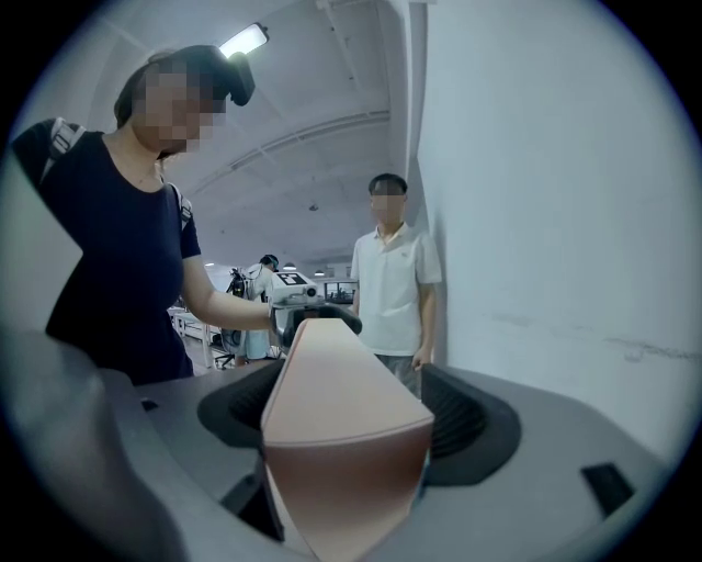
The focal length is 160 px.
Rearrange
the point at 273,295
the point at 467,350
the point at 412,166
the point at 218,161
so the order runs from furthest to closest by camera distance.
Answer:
the point at 218,161 > the point at 412,166 > the point at 467,350 > the point at 273,295

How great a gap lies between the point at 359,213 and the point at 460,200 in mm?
4606

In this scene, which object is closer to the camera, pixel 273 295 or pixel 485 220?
pixel 273 295

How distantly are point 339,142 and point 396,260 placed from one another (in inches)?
108.97

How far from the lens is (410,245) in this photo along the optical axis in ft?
2.449

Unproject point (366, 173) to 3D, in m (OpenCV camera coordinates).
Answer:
(0.301, -2.285, 3.173)

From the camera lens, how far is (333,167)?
9.557ft

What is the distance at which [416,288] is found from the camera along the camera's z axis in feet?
2.413

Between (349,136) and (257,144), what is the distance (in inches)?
57.89

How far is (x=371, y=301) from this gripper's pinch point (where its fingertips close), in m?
0.706

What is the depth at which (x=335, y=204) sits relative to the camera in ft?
13.762

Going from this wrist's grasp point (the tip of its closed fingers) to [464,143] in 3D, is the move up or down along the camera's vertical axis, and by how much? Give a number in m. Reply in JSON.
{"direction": "up", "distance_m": 0.504}

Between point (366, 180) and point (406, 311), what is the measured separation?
141.55 inches

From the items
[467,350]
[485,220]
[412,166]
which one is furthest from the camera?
[412,166]

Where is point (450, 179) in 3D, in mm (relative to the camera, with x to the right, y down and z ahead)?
(407, -423, 568)

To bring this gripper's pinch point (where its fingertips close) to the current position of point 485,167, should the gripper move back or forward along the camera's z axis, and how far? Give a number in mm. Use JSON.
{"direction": "forward", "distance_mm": 213}

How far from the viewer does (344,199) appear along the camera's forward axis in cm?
401.6

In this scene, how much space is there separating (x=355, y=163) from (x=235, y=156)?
219.5 cm

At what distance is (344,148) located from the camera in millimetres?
2468

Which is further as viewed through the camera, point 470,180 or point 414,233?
point 414,233

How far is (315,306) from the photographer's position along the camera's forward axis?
0.967ft

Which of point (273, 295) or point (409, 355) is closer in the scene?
point (273, 295)

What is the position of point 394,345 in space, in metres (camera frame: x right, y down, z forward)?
(0.195, 0.305, 0.733)

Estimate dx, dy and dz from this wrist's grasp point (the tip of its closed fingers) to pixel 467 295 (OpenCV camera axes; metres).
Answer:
(0.419, 0.002, 0.414)

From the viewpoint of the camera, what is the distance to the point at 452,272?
659mm

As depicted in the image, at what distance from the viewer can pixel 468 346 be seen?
490 mm

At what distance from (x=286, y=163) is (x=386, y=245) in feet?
10.169
